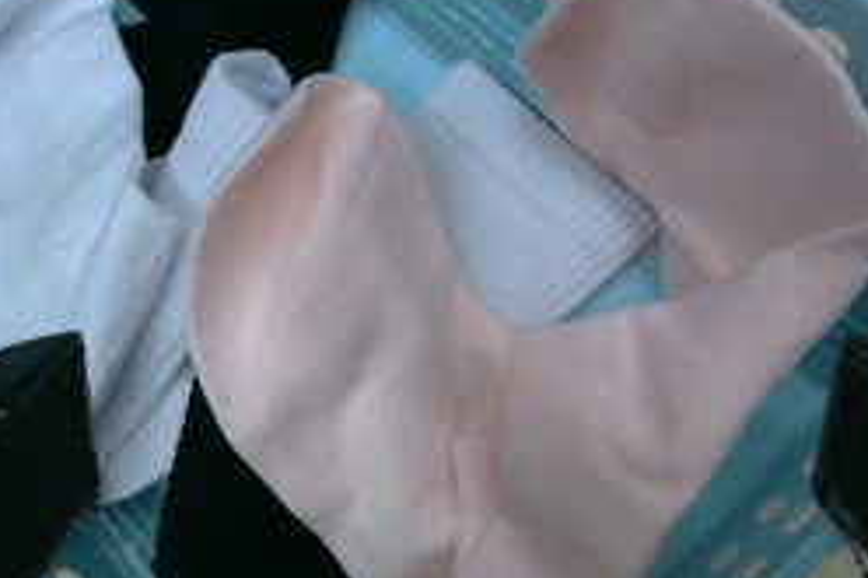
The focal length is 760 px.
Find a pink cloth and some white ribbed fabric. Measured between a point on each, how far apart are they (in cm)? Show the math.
Pink cloth: pixel (488, 453), depth ~ 17.4 cm
White ribbed fabric: pixel (544, 225), depth ~ 20.0 cm
Offset in the image plane ~ 5.8 cm
Depth offset = 20.0 - 17.4 = 2.6 cm
Total distance = sqrt(offset in the image plane**2 + depth offset**2) = sqrt(5.8**2 + 2.6**2) = 6.4 cm
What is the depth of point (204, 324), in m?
0.170
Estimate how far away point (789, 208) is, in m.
0.154
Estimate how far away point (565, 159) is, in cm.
20.0
